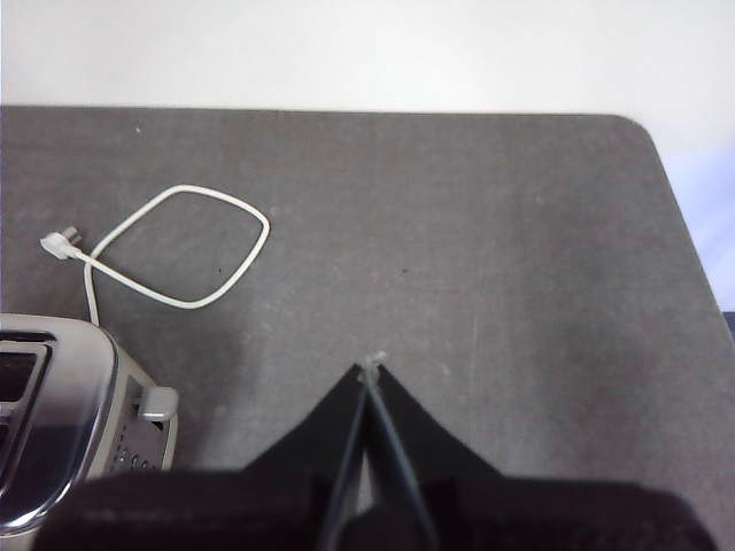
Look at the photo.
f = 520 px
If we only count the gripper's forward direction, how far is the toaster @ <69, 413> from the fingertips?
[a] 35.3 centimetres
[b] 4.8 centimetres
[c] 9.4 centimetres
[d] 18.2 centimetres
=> d
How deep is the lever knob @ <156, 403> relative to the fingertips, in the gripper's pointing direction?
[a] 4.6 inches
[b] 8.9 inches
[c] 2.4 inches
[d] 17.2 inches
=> b
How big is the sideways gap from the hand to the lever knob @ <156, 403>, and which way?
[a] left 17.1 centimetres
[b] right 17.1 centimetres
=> a
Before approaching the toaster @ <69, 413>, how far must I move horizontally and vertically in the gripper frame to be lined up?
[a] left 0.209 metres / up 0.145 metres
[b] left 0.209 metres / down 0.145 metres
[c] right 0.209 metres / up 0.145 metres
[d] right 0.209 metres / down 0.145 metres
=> b
